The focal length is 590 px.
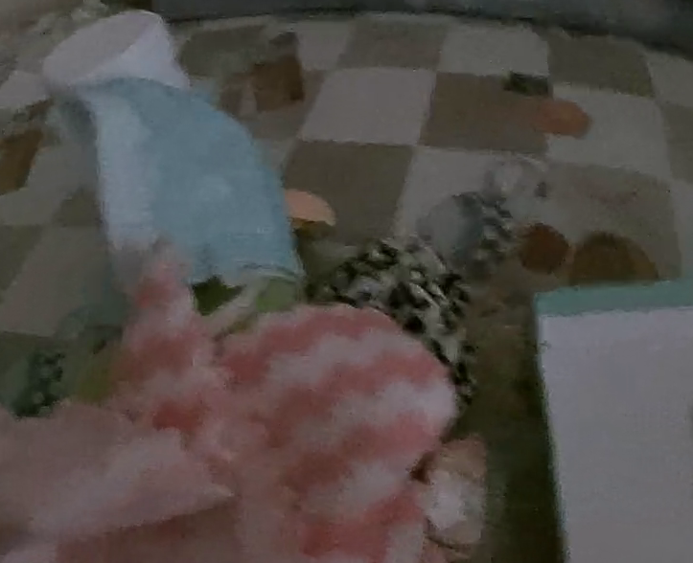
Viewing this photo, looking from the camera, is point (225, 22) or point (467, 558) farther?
point (225, 22)

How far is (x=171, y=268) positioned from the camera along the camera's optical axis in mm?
151

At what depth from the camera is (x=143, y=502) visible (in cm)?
12.2

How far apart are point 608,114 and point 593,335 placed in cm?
14.9

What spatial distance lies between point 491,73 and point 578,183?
0.319ft

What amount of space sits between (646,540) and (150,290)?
0.17 metres

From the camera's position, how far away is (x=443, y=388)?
0.15 m

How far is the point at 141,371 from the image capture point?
0.476 ft

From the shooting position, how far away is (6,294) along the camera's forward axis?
0.27 m

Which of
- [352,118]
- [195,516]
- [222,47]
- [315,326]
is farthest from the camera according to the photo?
[222,47]

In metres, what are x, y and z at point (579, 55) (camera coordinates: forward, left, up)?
(0.320, -0.139, 0.142)

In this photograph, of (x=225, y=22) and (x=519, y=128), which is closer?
(x=519, y=128)

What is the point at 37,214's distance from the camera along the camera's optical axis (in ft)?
0.98

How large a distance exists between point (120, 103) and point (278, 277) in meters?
0.07

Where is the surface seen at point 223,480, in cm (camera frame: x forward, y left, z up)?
(12.9, 2.9, -4.6)

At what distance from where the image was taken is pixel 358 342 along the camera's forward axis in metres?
0.15

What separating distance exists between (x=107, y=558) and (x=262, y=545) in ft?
0.14

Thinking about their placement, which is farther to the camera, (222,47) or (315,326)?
(222,47)

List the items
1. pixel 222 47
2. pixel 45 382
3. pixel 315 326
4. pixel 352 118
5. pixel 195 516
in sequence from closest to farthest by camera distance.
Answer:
pixel 195 516 → pixel 315 326 → pixel 45 382 → pixel 352 118 → pixel 222 47

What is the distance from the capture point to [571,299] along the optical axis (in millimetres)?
178

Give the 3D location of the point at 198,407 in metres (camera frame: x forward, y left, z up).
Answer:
(0.138, 0.036, -0.030)

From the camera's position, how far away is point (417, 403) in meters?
0.14

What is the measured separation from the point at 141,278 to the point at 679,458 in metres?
0.18
